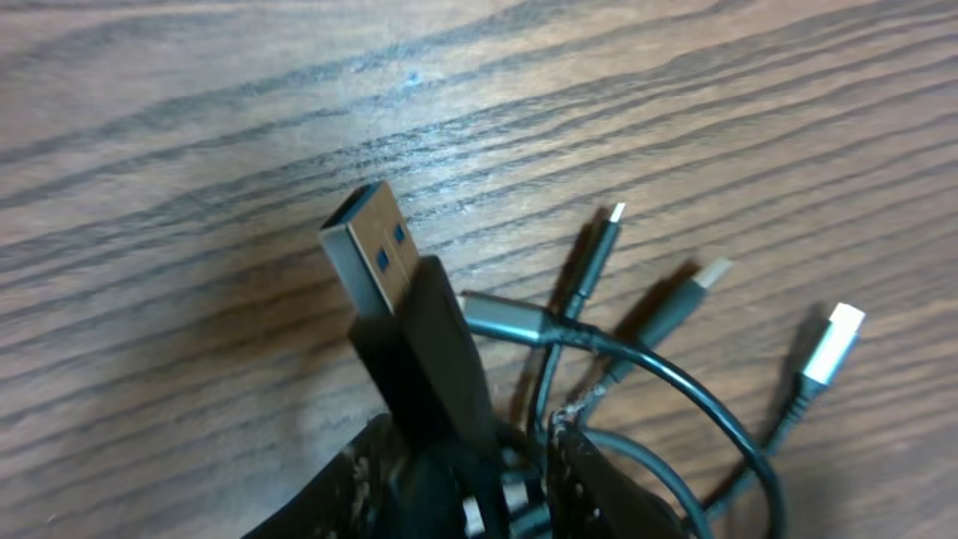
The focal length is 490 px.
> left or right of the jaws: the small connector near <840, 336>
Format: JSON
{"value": "right"}
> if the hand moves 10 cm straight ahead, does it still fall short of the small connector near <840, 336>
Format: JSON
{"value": false}
